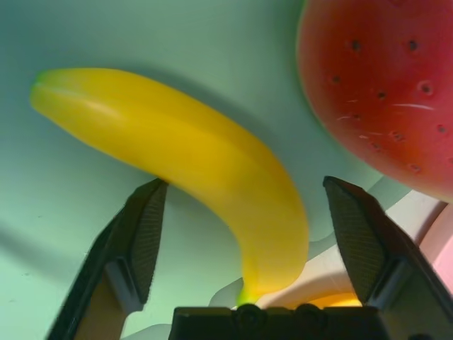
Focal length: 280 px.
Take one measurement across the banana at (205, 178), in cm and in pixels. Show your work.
Real size ≈ 14.4 cm
Edge pixels: (86, 68), (302, 268)
Size in pixels = √((302 − 86)² + (268 − 68)²) = 294 px
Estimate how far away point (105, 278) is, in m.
0.077
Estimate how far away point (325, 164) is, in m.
0.155
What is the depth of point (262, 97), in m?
0.128
